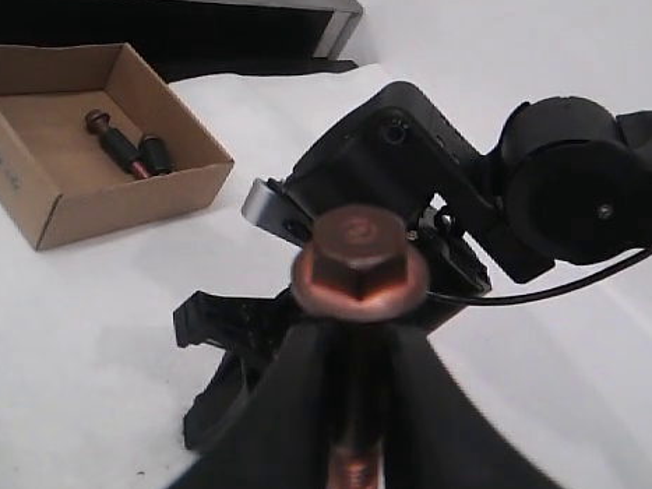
Q1. Find the depth of the spot at (651,424). Tell me briefly.
A1. I'd estimate 0.658 m.

Q2. I need the actual distance from the spot at (324,384) to the bolt seen at (360,281), not the on-screen one. Tell me briefly.
A2. About 0.016 m apart.

Q3. What's the depth of the bolt seen at (360,281) in this frame? Tell me briefly.
A3. Depth: 0.094 m.

Q4. How far does the camera sit from the spot at (104,74)? Tell me briefly.
A4. About 0.579 m from the camera.

Q5. How far from the camera would you say the spot at (154,467) is? Tell me briefly.
A5. Close to 0.386 m.

Q6. Estimate the distance between the camera and the spot at (328,468). Tell me briefly.
A6. Estimated at 0.113 m.

